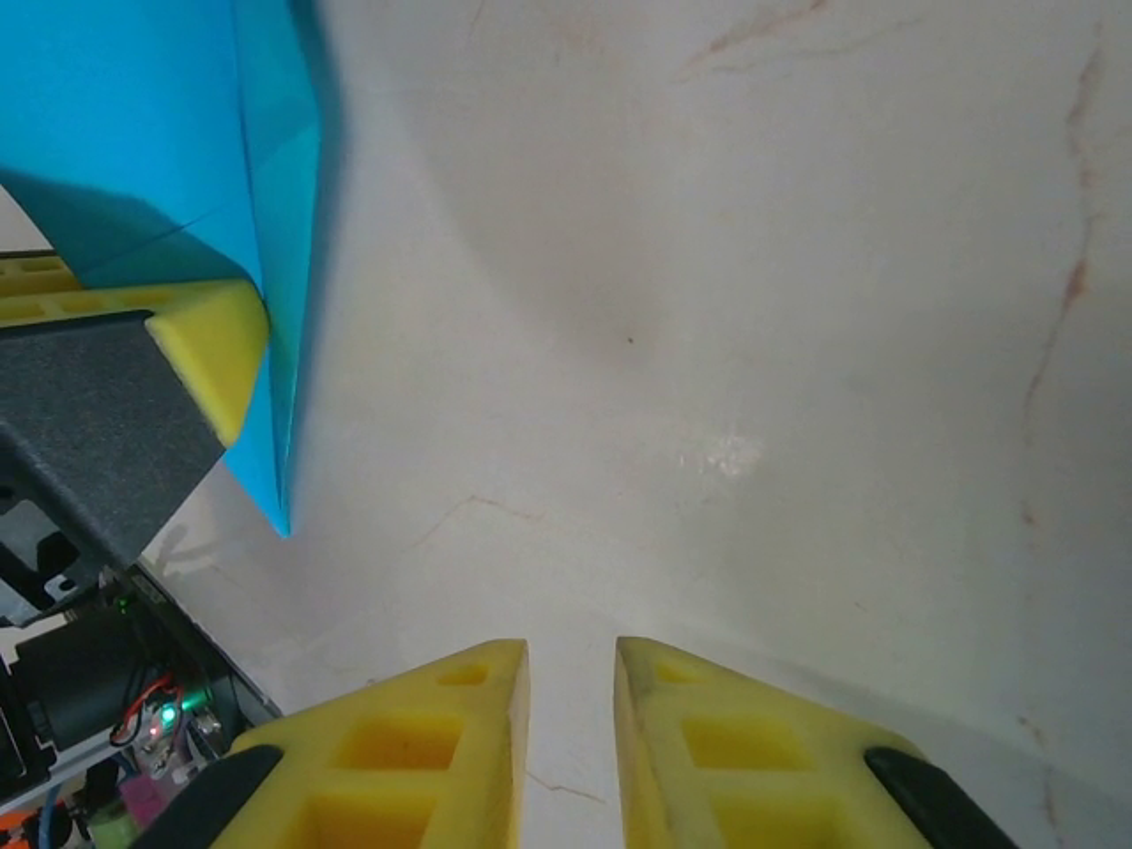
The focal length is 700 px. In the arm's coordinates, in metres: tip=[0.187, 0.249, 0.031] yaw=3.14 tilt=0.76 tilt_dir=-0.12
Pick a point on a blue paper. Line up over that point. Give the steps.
Blue paper: pixel (163, 133)
Going straight down, the gripper lands at: (666, 603)
Gap right in the image ≈ -0.109 m
Gap up in the image ≈ 0.069 m
Image right, in the arm's axes = (cos(yaw), sin(yaw)) = (cos(3.14), sin(3.14)) = (-1.000, 0.002)
Image up, in the arm's axes = (-sin(yaw), cos(yaw)) = (-0.002, -1.000)
Move = gap right · image right + gap up · image up = -0.109 · (-1.000, 0.002) + 0.069 · (-0.002, -1.000) = (0.109, -0.069) m
New position = tip + move = (0.187, 0.249) + (0.109, -0.069) = (0.296, 0.180) m
Length of the move = √(0.109² + (-0.069)²) = 0.129 m
Already lined up (within 0.02 m)? 0.129 ≥ 0.02, so no
